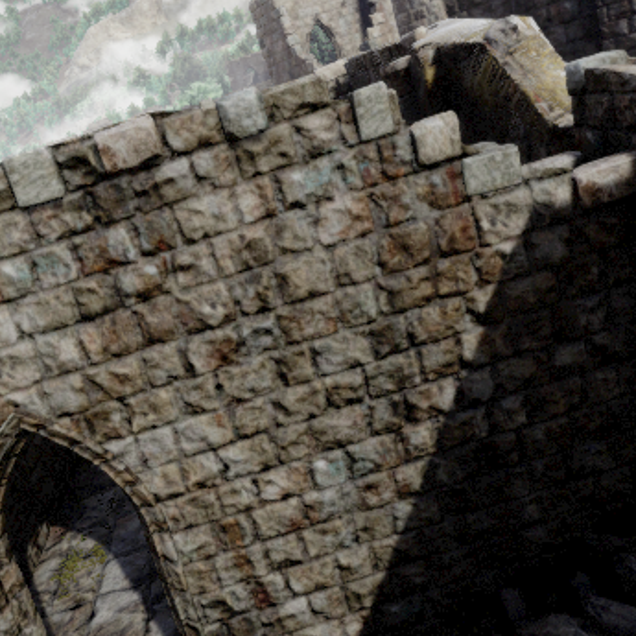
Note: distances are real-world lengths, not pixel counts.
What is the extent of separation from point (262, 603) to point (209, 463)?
1883 millimetres

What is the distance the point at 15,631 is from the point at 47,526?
16.8 feet

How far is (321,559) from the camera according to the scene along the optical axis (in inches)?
271

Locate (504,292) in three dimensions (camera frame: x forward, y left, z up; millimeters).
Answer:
(6245, -1796, 293)

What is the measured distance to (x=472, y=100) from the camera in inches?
366

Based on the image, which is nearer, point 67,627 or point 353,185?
point 353,185

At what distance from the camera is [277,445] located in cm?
629

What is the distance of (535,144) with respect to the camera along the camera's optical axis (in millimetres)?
8170

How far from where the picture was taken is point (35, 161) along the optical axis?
4.82 meters

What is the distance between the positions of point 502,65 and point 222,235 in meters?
5.11

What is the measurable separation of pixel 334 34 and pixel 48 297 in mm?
25626

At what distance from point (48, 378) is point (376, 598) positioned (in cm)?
445

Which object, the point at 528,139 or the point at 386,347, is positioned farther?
the point at 528,139

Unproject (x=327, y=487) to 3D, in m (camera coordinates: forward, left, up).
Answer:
(6.57, -0.05, -1.78)

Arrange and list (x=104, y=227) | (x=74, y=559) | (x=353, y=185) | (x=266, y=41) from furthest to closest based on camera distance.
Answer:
(x=266, y=41) > (x=74, y=559) > (x=353, y=185) > (x=104, y=227)

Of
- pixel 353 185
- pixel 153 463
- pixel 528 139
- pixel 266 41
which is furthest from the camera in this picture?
pixel 266 41

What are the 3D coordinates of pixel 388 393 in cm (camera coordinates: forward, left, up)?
(635, -67, -75)

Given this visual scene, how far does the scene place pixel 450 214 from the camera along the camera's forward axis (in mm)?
5873

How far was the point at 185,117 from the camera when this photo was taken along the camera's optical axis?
5093 mm

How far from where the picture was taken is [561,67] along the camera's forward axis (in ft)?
26.3

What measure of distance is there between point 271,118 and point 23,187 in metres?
2.34

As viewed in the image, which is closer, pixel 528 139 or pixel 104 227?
pixel 104 227

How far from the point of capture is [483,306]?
6.25 m
